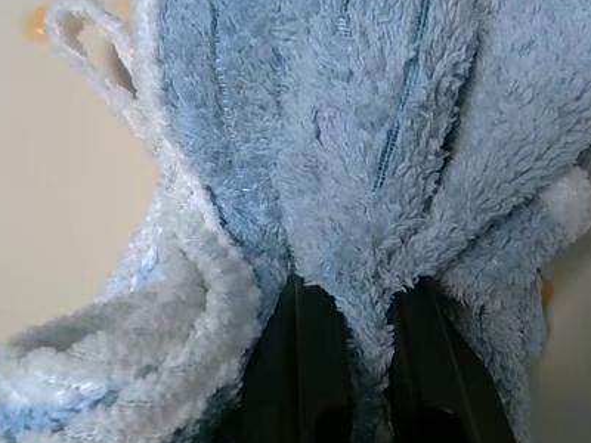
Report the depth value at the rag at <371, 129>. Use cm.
11.3 cm

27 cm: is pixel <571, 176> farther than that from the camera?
no

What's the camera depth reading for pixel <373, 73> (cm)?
11.4 cm

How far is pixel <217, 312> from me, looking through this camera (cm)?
10.6 cm

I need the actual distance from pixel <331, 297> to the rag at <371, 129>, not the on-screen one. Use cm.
3.3 cm

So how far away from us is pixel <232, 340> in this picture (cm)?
10.3 cm

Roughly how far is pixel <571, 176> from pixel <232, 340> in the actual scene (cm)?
7.3 cm

